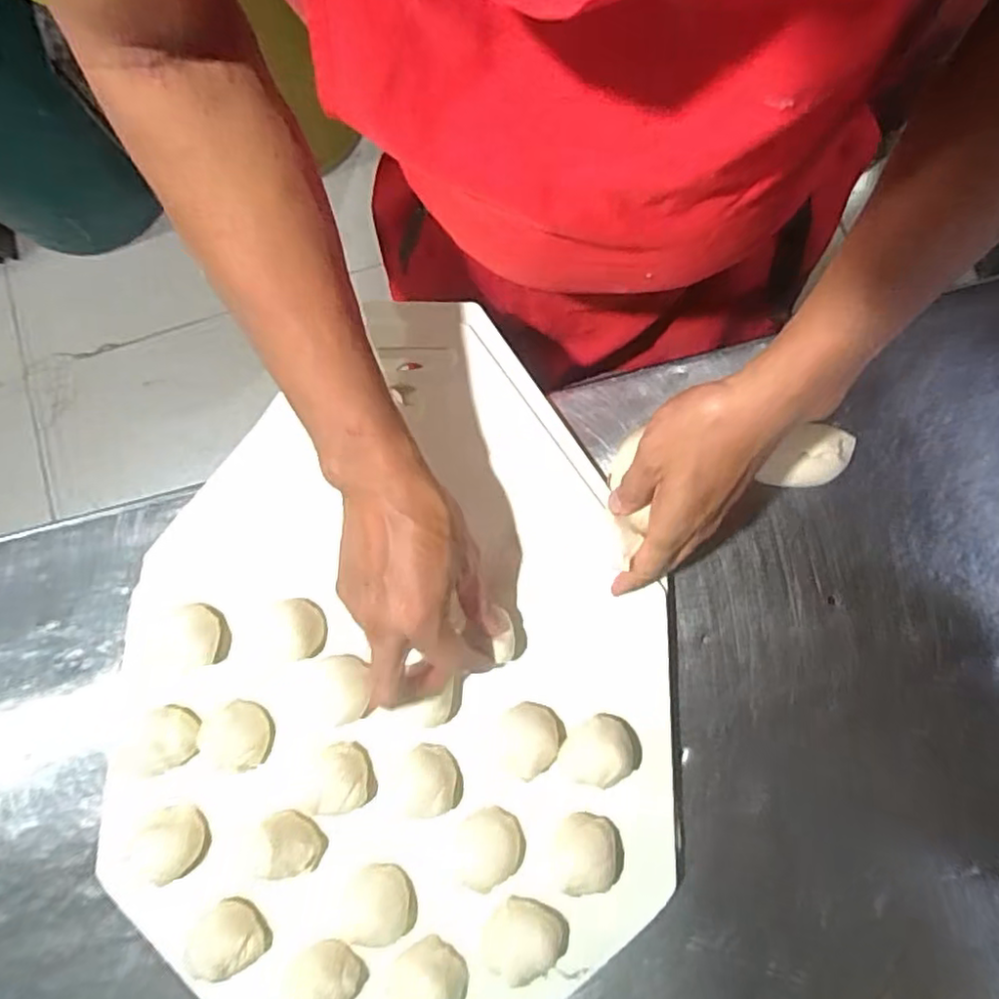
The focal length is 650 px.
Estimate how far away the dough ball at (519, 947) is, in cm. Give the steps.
Edges: (518, 896), (518, 987)
Real span ≈ 6.0 cm
Span in the image = 987 - 896 = 91 px
Distance = focal length × real span / span in the image = 650 × 6.0 / 91 = 42.9 cm
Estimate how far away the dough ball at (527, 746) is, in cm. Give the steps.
Edges: (528, 701), (528, 782)
Real span ≈ 5.6 cm
Span in the image = 782 - 701 = 81 px
Distance = focal length × real span / span in the image = 650 × 5.6 / 81 = 44.9 cm
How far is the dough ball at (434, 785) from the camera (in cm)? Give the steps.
Edges: (427, 743), (427, 819)
Real span ≈ 5.3 cm
Span in the image = 819 - 743 = 76 px
Distance = focal length × real span / span in the image = 650 × 5.3 / 76 = 45.3 cm
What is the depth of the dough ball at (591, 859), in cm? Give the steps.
Edges: (582, 812), (582, 897)
Real span ≈ 5.7 cm
Span in the image = 897 - 812 = 85 px
Distance = focal length × real span / span in the image = 650 × 5.7 / 85 = 43.6 cm
